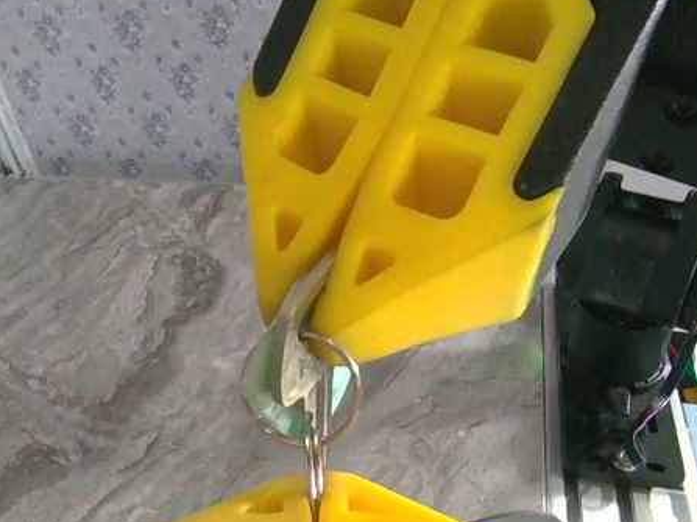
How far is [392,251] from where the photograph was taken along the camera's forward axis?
0.085m

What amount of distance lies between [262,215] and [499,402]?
0.389m

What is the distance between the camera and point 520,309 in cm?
9.9

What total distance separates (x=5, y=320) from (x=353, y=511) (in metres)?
0.577

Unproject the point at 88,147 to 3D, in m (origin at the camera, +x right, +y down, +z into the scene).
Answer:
(-0.369, -0.161, 0.846)

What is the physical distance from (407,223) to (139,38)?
74.8cm

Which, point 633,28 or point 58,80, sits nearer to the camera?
point 633,28

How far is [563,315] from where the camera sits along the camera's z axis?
500 millimetres

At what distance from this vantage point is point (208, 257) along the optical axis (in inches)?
24.08

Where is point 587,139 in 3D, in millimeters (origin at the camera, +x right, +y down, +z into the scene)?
(30, -15, 80)

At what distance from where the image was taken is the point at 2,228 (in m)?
0.691

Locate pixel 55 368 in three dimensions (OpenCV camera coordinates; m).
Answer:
(-0.249, 0.092, 0.500)

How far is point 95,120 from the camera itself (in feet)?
2.678

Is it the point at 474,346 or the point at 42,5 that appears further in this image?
the point at 42,5

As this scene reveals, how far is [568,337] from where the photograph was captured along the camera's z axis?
45.5 centimetres

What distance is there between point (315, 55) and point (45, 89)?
840 millimetres

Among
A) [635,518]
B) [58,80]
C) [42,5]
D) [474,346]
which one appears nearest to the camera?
[635,518]

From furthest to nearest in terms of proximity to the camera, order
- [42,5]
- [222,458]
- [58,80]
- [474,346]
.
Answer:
[58,80] → [42,5] → [474,346] → [222,458]

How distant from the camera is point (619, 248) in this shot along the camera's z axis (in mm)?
363

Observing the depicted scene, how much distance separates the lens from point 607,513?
0.373m

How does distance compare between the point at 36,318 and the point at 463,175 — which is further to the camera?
the point at 36,318

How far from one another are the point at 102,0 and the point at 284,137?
0.741 m

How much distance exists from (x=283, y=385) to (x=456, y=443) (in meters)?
0.360
